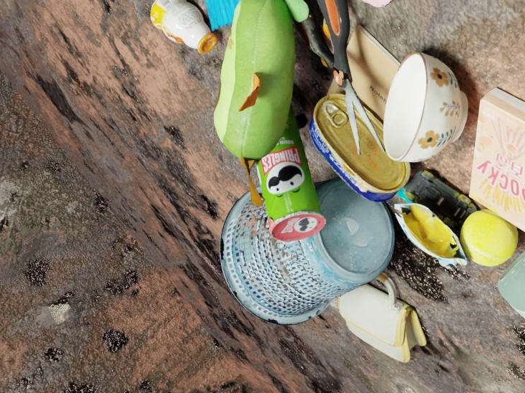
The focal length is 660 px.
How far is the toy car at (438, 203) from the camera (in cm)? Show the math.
Edges: (408, 181), (467, 217)
Actual size ≈ 8.4 cm
Size in pixels = sqrt((467 - 408)^2 + (217 - 181)^2) = 69 px
Distance = focal length * actual size / size in pixels = 660 * 8.4 / 69 = 80.3 cm
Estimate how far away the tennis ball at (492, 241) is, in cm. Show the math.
Edges: (459, 236), (518, 236)
Actual size ≈ 6.7 cm
Size in pixels = 518 - 459 = 59 px
Distance = focal length * actual size / size in pixels = 660 * 6.7 / 59 = 74.9 cm
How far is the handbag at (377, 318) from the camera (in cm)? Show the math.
Edges: (353, 289), (410, 360)
Actual size ≈ 15.9 cm
Size in pixels = sqrt((410 - 353)^2 + (360 - 289)^2) = 91 px
Distance = focal length * actual size / size in pixels = 660 * 15.9 / 91 = 115.3 cm
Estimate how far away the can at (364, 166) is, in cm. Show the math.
Edges: (319, 99), (395, 194)
Actual size ≈ 15.1 cm
Size in pixels = sqrt((395 - 319)^2 + (194 - 99)^2) = 122 px
Distance = focal length * actual size / size in pixels = 660 * 15.1 / 122 = 81.7 cm
